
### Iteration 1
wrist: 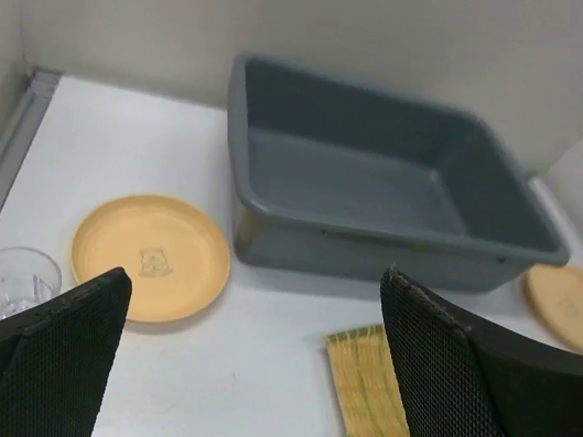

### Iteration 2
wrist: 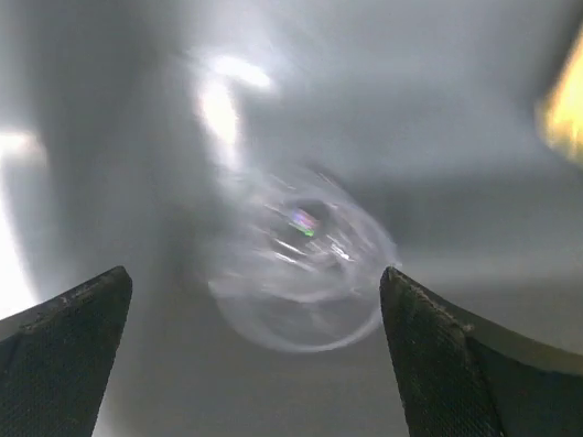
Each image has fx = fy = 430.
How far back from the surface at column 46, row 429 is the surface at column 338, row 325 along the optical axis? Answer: 21.2 cm
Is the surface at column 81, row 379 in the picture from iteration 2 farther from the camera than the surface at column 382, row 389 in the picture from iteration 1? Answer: Nope
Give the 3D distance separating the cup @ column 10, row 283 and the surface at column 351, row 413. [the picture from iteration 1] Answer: 40.7 cm
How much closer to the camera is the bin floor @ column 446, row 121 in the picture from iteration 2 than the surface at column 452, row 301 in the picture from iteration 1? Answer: 40.0 cm
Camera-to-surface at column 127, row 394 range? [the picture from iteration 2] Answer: 20.1 cm
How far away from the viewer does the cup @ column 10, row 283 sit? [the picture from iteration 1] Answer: 46.2 cm
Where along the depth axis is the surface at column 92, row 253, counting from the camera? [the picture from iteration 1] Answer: 52.0 cm
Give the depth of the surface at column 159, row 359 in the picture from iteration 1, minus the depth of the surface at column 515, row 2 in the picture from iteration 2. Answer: 19.7 cm
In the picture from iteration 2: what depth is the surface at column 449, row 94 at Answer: 29.0 cm
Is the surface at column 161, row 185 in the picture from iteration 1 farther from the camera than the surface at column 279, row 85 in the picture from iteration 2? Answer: Yep
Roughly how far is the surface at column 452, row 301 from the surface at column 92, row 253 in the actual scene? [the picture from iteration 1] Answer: 53.7 cm
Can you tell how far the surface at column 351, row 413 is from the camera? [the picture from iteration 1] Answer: 48.5 cm
